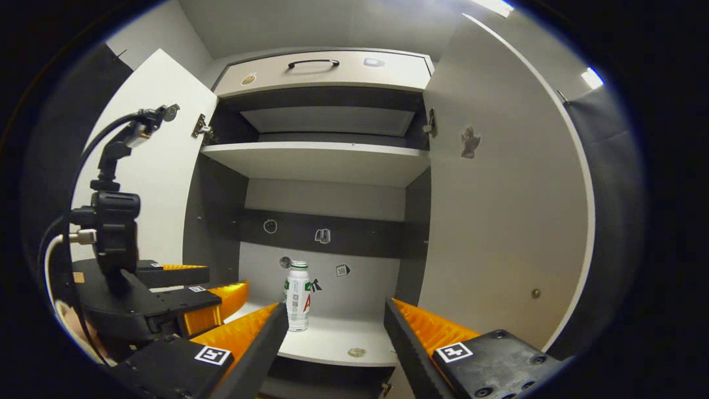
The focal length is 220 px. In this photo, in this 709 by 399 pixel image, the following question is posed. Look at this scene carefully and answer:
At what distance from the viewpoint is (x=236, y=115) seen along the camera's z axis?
1.529 ft

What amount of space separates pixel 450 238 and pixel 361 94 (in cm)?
36.1

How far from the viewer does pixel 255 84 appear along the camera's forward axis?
363 mm

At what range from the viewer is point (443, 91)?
26.5 centimetres

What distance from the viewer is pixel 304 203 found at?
1.883 ft

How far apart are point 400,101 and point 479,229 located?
360 mm

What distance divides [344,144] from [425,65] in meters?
0.305

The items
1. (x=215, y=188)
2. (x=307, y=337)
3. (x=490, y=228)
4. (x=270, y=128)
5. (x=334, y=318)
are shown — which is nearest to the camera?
(x=490, y=228)

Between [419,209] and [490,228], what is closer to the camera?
[490,228]

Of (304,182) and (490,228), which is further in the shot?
(304,182)

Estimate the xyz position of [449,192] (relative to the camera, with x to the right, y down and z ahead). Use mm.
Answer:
(128, -12, 260)

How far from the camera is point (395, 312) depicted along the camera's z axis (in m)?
0.116

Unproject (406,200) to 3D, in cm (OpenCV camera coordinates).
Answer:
(14.5, 0.2, 56.3)

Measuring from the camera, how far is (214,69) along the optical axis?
962 mm

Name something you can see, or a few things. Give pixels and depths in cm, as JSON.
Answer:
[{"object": "dark bar handle", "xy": [313, 61], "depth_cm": 35.9}, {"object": "small round coaster", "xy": [357, 352], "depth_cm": 31.7}]

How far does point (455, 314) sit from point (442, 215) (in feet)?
0.503

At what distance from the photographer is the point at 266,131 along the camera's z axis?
0.620 meters

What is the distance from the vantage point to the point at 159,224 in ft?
0.800
